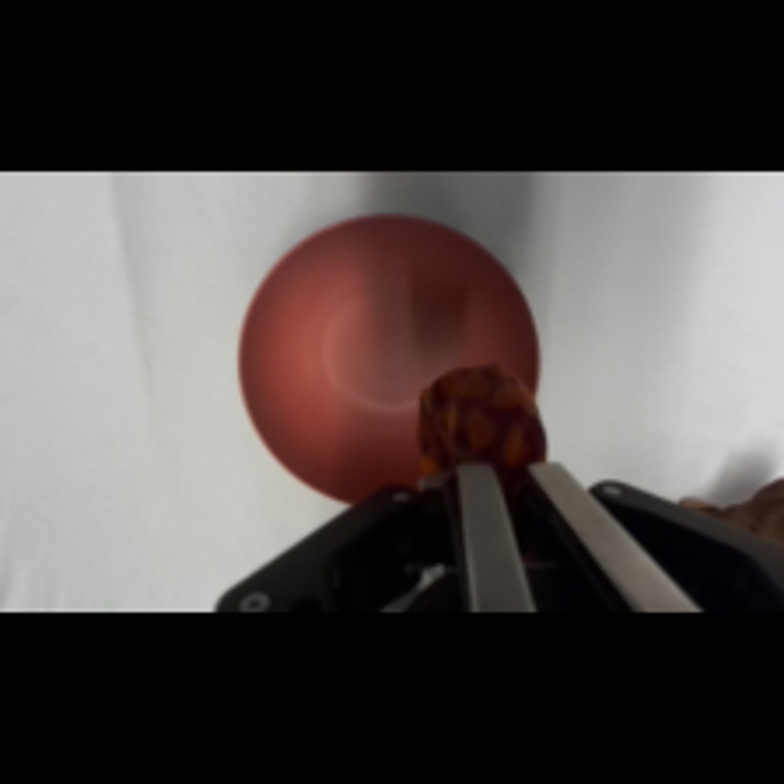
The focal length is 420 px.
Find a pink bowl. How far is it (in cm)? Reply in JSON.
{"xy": [341, 341], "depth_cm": 29.2}
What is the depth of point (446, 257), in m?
0.247
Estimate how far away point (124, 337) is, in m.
0.297
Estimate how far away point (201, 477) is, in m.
0.326
